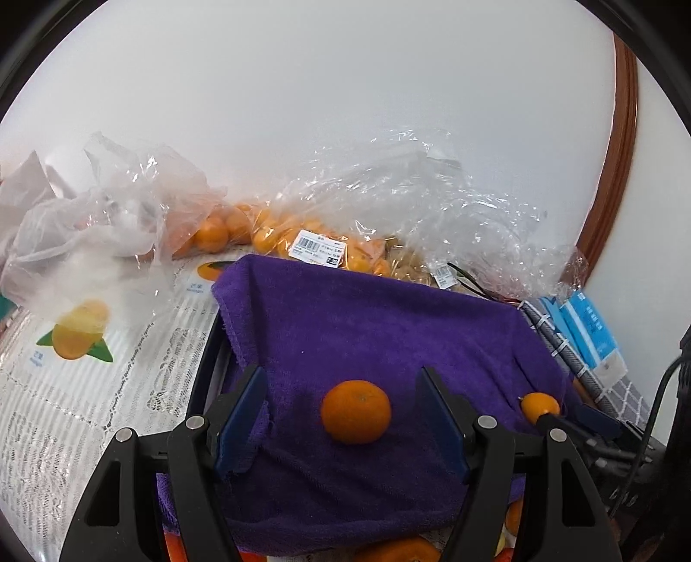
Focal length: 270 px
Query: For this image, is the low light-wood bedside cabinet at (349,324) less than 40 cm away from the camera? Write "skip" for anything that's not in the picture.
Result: skip
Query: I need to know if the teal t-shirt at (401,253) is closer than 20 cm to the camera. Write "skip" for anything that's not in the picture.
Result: skip
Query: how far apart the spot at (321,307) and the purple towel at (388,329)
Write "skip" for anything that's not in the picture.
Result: My estimate is 6.6 cm.
